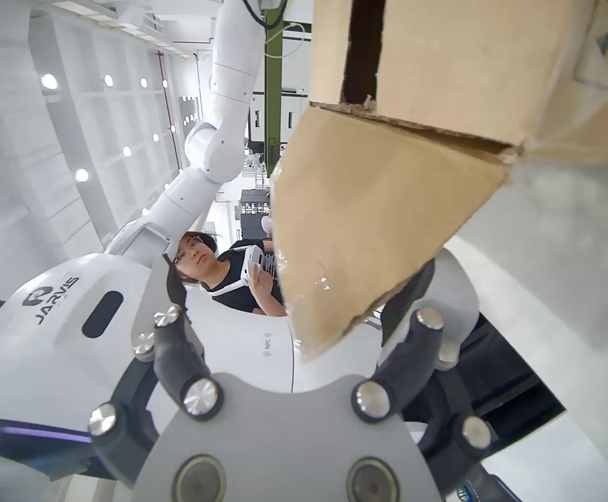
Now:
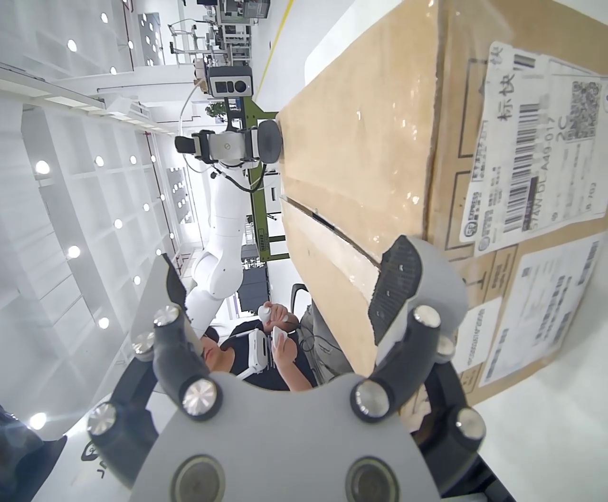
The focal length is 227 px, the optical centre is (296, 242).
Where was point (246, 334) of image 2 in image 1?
[243, 249]
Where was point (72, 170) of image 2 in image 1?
[80, 87]
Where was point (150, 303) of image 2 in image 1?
on the gripper
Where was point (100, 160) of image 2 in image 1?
[109, 79]
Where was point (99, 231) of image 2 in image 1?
[108, 157]
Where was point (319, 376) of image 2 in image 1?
hidden
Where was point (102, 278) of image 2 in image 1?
[111, 204]
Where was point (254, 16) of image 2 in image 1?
out of view
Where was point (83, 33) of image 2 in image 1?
out of view
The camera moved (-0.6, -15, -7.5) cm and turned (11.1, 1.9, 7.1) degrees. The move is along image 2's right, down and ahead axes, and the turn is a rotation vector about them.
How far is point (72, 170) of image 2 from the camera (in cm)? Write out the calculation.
In image 1: (80, 87)
Lens distortion: too large to triangulate
Depth ≈ 397.3 cm
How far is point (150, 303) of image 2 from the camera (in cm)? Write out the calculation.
In image 1: it moves with the camera, so can't triangulate
Depth ≈ 8.9 cm
